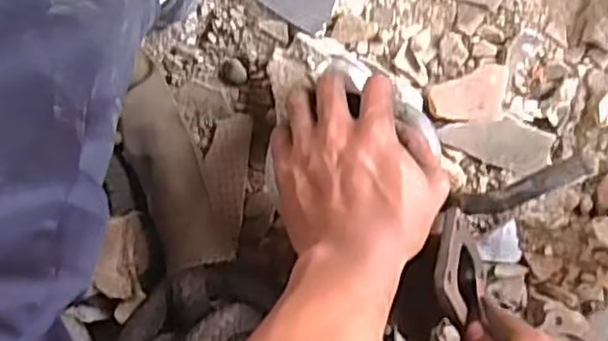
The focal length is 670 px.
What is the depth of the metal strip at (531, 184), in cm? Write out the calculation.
Endpoints: (452, 205), (594, 160)
Real size ≈ 10.3 cm
Size in the image = √((594 − 452)² + (205 − 160)²) = 149 px
Distance from the camera = focal length × real size ÷ size in the image = 670 × 10.3 ÷ 149 = 46.3 cm
